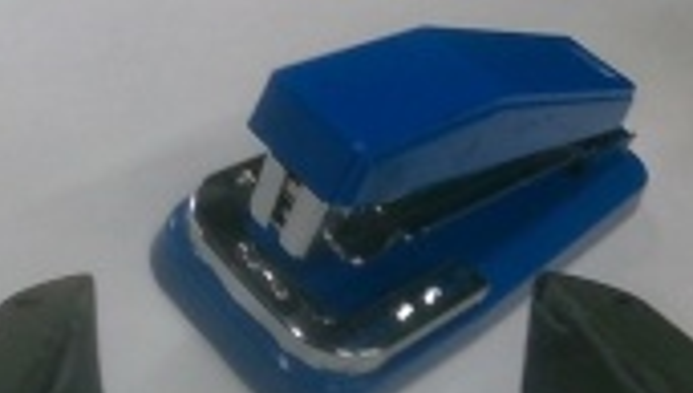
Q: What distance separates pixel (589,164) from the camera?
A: Estimated at 231 millimeters.
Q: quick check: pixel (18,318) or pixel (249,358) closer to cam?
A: Should be pixel (18,318).
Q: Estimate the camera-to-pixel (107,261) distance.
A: Approximately 176 millimeters.
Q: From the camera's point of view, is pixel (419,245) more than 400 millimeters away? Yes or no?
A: no
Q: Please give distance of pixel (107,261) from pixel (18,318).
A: The distance is about 92 millimeters.
